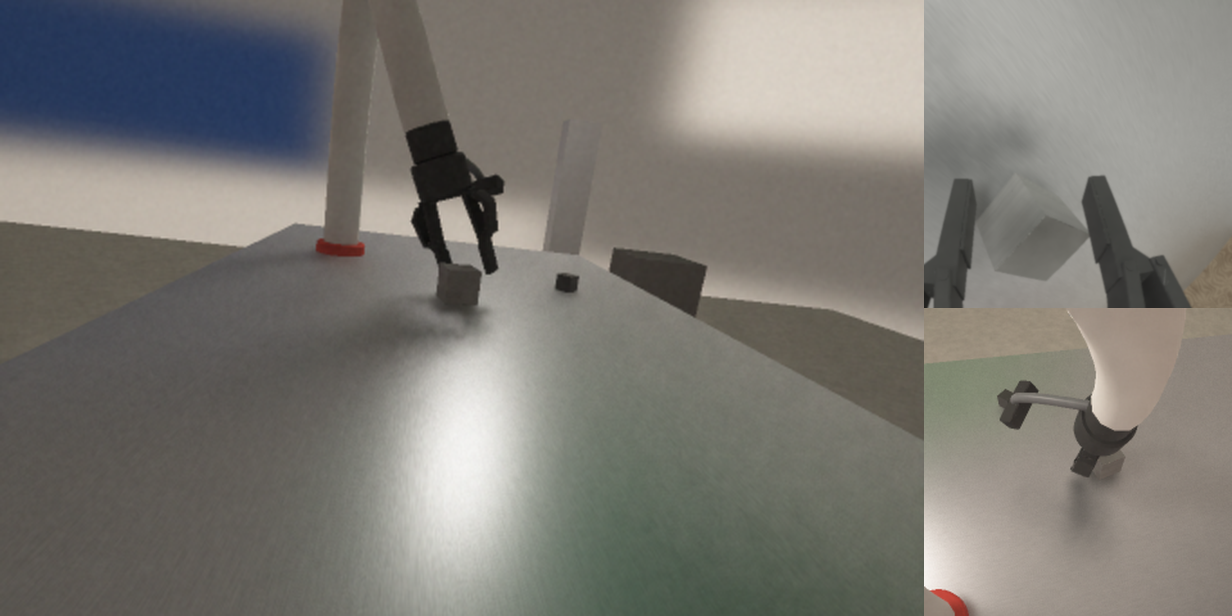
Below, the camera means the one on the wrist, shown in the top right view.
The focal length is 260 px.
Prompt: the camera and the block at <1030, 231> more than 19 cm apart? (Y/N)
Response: N.

